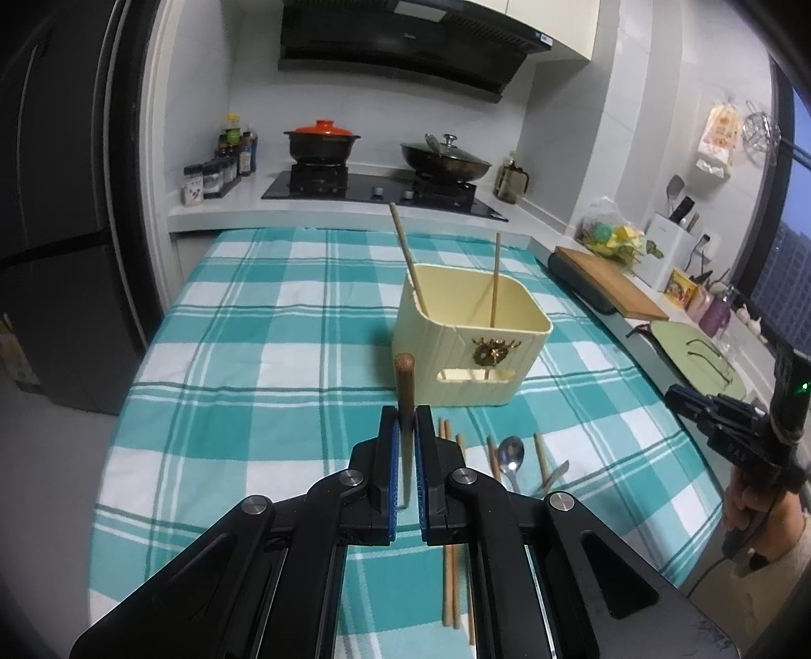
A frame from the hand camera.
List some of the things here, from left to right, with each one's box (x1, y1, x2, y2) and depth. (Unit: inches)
black gas stove: [262, 164, 508, 222], 32.8 in
black pot: [285, 131, 360, 166], 31.2 in
cream plastic basket: [392, 264, 553, 407], 12.6 in
black pot: [401, 134, 491, 182], 33.4 in
metal spoon: [497, 436, 525, 494], 12.2 in
wooden cutting board: [555, 246, 669, 320], 22.7 in

